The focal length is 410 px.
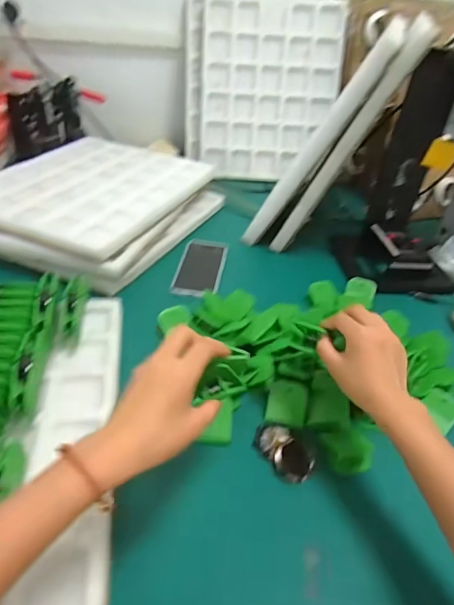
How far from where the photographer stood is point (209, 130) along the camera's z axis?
43.34 inches

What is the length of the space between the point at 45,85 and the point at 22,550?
0.981m

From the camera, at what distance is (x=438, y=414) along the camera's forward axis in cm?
53.6

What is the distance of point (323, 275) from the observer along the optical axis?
806mm

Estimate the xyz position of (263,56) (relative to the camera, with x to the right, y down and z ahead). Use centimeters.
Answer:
(9.2, -62.2, 105.6)

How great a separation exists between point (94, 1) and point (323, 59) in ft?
2.389

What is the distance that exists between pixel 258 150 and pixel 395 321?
659 mm

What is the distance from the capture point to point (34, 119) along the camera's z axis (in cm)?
97.2

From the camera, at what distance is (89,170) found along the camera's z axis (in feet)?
2.807

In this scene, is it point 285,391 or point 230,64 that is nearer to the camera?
point 285,391

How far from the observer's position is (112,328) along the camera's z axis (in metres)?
0.603

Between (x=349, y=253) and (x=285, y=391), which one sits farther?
(x=349, y=253)

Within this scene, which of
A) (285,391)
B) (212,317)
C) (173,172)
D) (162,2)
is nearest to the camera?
(285,391)

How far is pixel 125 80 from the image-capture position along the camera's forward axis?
1295 mm

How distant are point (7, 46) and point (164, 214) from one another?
67.9 cm

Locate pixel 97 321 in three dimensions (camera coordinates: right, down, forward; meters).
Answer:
(-0.190, 0.028, 0.604)

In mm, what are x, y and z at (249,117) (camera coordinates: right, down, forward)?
(59, -487, 1096)

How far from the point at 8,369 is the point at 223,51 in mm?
948

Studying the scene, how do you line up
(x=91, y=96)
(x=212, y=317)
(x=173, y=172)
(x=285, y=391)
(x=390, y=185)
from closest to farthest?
1. (x=285, y=391)
2. (x=212, y=317)
3. (x=390, y=185)
4. (x=173, y=172)
5. (x=91, y=96)

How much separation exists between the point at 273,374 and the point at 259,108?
2.634ft

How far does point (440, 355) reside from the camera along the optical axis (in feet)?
1.932

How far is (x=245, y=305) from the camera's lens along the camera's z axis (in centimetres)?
68.1

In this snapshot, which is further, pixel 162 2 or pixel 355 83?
pixel 162 2
